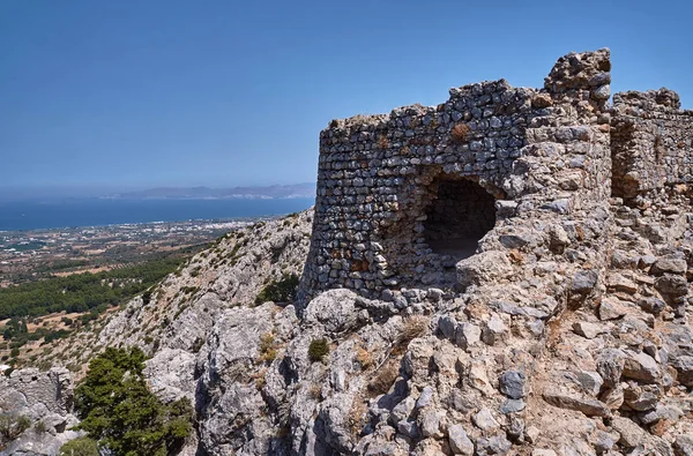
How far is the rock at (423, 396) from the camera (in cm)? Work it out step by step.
Edge pixels: (431, 386), (420, 408)
Actual size ≈ 21.6 cm
Size in pixels = √((431 - 420)² + (408 - 386)²) = 25 px
Focal length ≈ 430 px
Depth = focal length × actual size / size in pixels = 430 × 21.6 / 25 = 371.5 cm
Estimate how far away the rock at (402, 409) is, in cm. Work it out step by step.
Edge pixels: (391, 420), (415, 400)
Actual size ≈ 28.4 cm
Size in pixels = √((415 - 391)² + (420 - 400)²) = 31 px
Depth = focal length × actual size / size in pixels = 430 × 28.4 / 31 = 393.9 cm
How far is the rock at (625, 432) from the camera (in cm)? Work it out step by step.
Edge pixels: (612, 428), (641, 428)
Actual size ≈ 26.0 cm
Size in pixels = 641 - 612 = 29 px
Depth = focal length × actual size / size in pixels = 430 × 26.0 / 29 = 385.5 cm
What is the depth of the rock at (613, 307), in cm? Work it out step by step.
Edge pixels: (597, 310), (626, 310)
Actual size ≈ 34.1 cm
Size in pixels = 626 - 597 = 29 px
Depth = focal length × actual size / size in pixels = 430 × 34.1 / 29 = 505.6 cm
